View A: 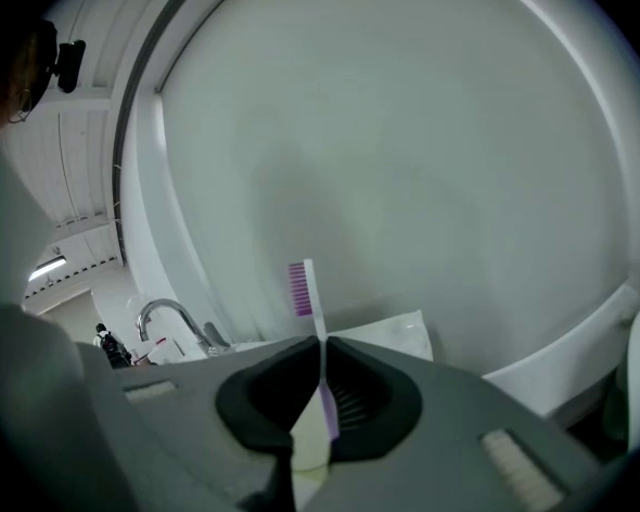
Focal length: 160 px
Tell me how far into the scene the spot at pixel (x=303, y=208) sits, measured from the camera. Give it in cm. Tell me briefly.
The spot at pixel (x=303, y=208) sits 35.8 cm from the camera.
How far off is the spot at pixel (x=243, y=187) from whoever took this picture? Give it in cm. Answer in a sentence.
In camera coordinates, the spot at pixel (x=243, y=187) has a depth of 41.8 cm.
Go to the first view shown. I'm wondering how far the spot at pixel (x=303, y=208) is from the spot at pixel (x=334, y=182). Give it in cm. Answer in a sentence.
distance from the spot at pixel (x=334, y=182) to the spot at pixel (x=303, y=208) is roughly 9.1 cm
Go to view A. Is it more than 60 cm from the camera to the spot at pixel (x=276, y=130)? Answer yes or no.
No.
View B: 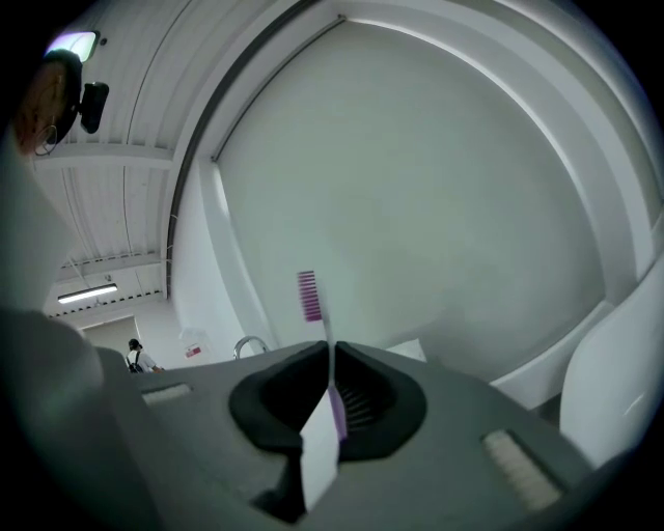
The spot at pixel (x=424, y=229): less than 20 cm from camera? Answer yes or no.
No.
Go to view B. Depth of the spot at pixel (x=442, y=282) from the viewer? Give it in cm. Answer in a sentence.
The spot at pixel (x=442, y=282) appears at a camera distance of 41.6 cm.
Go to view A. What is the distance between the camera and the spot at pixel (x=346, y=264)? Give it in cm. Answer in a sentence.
In camera coordinates, the spot at pixel (x=346, y=264) has a depth of 34.9 cm.
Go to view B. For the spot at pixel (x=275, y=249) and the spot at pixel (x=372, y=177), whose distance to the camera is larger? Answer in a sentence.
Of the spot at pixel (x=275, y=249) and the spot at pixel (x=372, y=177), the one sitting further away is the spot at pixel (x=275, y=249).
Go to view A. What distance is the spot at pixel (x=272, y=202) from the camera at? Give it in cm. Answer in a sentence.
The camera is separated from the spot at pixel (x=272, y=202) by 38.8 cm.
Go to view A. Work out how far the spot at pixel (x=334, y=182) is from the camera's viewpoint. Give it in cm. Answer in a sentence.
The camera is separated from the spot at pixel (x=334, y=182) by 31.4 cm.
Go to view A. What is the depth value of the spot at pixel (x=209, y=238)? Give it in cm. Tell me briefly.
The spot at pixel (x=209, y=238) sits 55.6 cm from the camera.
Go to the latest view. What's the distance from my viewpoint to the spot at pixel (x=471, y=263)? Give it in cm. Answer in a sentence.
The scene depth at the spot at pixel (x=471, y=263) is 37.2 cm.
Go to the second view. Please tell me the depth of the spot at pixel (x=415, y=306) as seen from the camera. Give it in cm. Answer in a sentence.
The range from the camera to the spot at pixel (x=415, y=306) is 45.9 cm.
